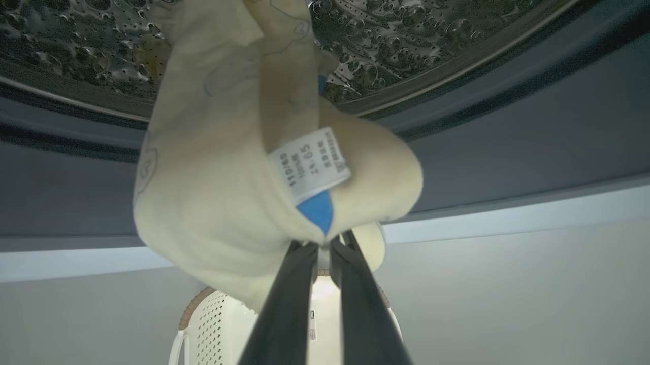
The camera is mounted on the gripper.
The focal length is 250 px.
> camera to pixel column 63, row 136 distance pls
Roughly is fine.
0.16 meters
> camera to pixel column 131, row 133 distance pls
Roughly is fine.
0.19 meters
